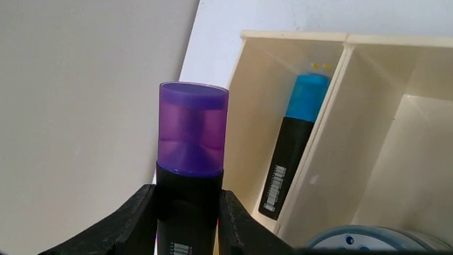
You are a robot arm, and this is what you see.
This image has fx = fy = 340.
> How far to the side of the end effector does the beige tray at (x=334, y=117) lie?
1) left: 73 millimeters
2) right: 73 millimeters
2
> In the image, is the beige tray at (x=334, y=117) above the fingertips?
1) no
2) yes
2
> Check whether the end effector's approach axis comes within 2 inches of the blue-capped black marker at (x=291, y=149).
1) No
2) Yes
1
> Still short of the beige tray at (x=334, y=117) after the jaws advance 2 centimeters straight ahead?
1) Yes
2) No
1
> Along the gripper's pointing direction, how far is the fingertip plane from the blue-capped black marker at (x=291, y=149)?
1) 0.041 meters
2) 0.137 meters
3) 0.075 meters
3
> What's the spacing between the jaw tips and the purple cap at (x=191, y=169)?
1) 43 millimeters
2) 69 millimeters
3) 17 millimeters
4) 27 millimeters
4
